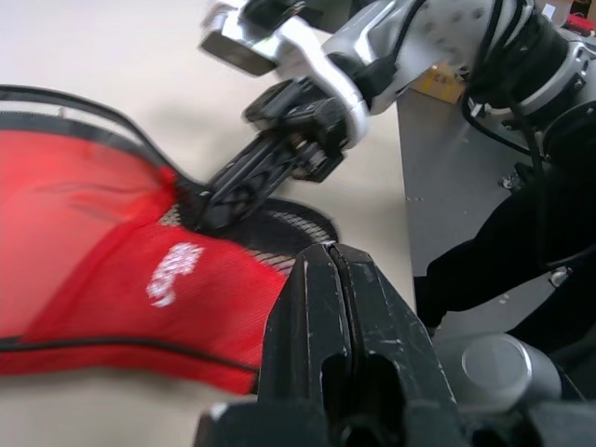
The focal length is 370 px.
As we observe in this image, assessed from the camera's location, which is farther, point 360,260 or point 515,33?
point 515,33

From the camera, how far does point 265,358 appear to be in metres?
0.066

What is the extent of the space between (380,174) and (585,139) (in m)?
0.163

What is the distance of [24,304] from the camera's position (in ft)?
0.574

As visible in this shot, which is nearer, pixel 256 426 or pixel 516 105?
pixel 256 426

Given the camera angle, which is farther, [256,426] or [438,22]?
[438,22]

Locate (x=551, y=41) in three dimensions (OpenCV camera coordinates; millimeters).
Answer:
(164, -120, 232)

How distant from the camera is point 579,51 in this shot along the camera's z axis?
237mm

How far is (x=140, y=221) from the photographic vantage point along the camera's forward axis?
21.4 centimetres

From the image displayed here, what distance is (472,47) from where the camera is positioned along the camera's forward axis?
23.6cm

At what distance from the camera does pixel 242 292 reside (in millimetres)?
187

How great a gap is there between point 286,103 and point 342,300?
16.0 centimetres

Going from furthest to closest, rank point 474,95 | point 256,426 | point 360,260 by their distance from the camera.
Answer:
point 474,95 > point 360,260 > point 256,426

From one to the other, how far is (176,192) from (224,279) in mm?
80

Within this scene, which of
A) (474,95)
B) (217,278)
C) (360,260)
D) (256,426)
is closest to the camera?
(256,426)

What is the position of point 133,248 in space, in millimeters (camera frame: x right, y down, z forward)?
(-85, 11, 189)

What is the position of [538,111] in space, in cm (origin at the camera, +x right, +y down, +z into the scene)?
(17.1, -8.2, 25.5)

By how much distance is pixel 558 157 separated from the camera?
261mm

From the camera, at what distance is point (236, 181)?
20.8 cm

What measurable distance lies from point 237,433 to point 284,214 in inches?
8.22

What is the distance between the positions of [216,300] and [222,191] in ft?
0.203

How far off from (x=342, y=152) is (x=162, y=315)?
0.137 meters

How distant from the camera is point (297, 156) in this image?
0.723 ft
